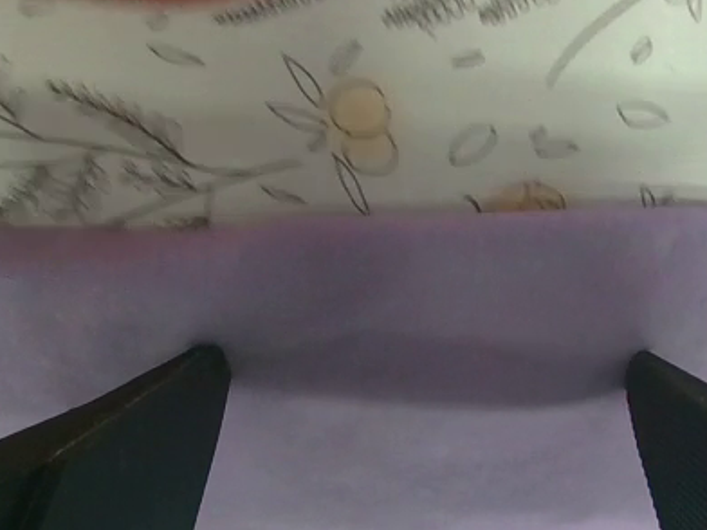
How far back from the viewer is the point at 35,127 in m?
0.14

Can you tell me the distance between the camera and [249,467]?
16.8cm

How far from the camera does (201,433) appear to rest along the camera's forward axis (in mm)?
139

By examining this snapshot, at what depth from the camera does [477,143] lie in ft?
0.42

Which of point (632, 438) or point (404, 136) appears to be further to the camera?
point (632, 438)

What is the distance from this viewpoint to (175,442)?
125 millimetres

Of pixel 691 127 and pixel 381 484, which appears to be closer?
pixel 691 127

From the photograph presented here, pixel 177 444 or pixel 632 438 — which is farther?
pixel 632 438

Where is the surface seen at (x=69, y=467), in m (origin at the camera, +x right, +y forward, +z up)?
(-0.035, 0.090, -0.025)

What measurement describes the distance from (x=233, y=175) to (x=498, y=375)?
0.07 metres

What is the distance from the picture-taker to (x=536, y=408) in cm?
15.2

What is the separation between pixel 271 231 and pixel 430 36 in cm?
4.8

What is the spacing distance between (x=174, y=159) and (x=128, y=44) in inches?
0.84

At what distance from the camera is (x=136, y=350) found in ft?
0.51

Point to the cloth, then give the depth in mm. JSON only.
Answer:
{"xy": [422, 525], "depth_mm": 171}

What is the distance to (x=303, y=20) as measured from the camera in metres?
0.12

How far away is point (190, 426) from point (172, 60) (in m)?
0.07

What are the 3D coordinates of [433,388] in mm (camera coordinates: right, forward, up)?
(18, 153, -27)
